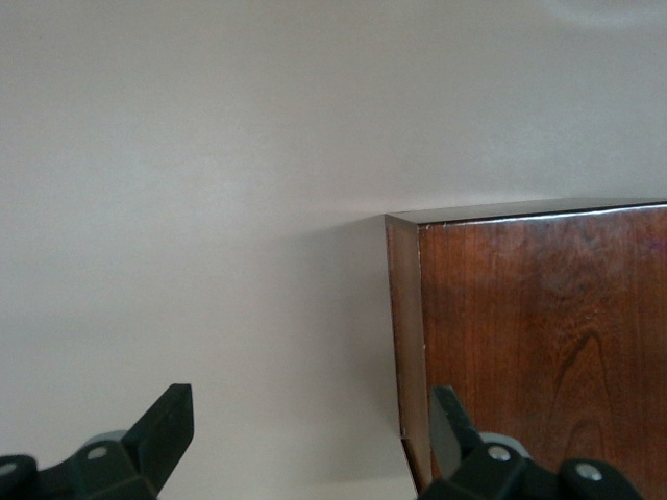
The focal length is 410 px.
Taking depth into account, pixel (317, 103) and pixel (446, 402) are 491 millimeters apart.
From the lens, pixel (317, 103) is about 549 millimeters away.
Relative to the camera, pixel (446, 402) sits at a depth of 135 millimeters.
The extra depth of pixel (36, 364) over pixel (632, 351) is 215 millimeters.
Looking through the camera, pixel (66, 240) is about 569 millimeters away.
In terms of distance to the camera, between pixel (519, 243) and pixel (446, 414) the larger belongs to pixel (519, 243).
